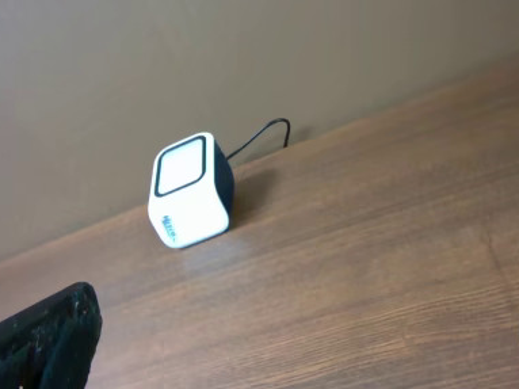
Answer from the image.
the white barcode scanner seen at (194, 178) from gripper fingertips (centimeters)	44.1
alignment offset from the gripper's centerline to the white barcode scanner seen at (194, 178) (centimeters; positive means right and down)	(-14.0, 17.9)
